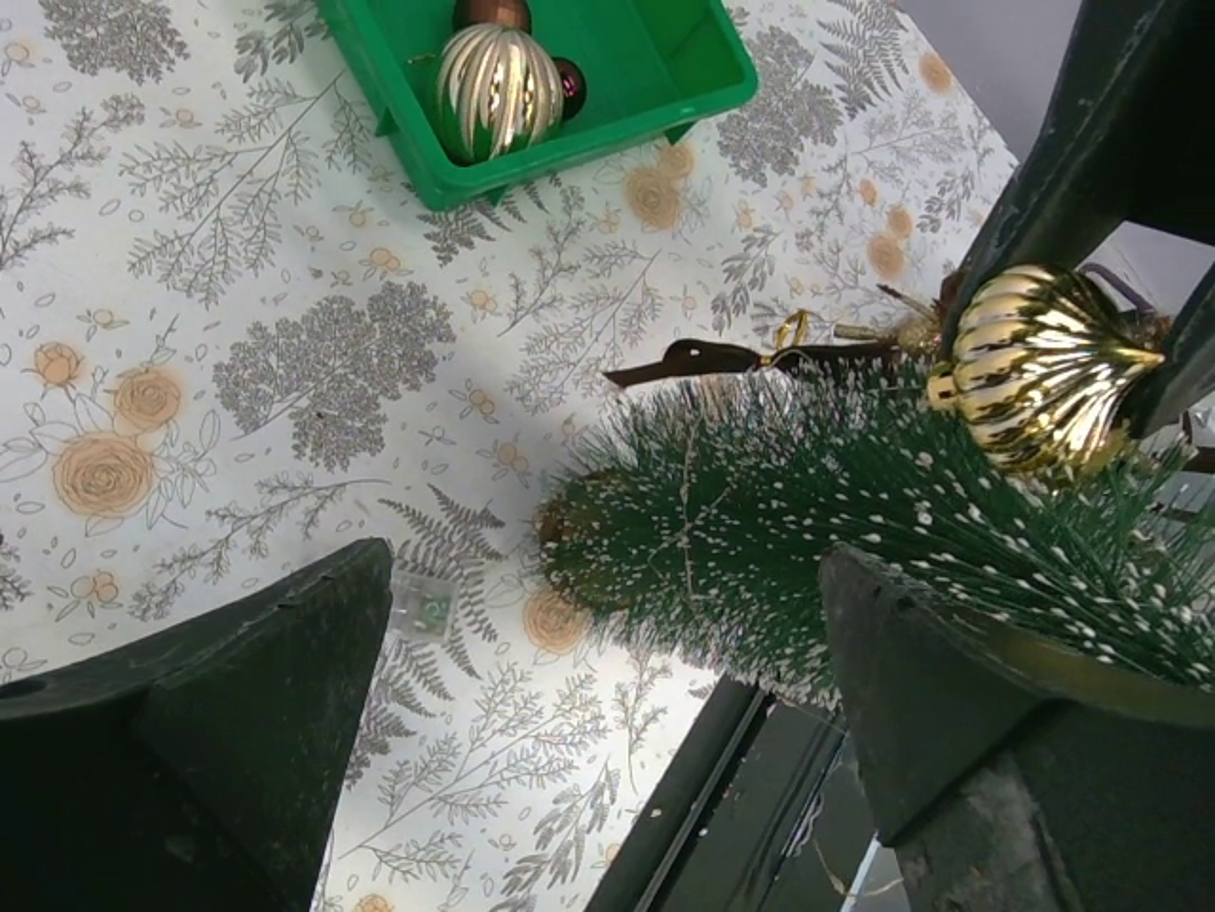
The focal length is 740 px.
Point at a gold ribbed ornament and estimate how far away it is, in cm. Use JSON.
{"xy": [1045, 369], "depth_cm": 12.0}
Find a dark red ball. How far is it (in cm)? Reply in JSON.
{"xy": [572, 76], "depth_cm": 44.7}
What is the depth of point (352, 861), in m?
0.361
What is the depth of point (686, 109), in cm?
45.1
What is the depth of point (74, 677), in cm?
7.8
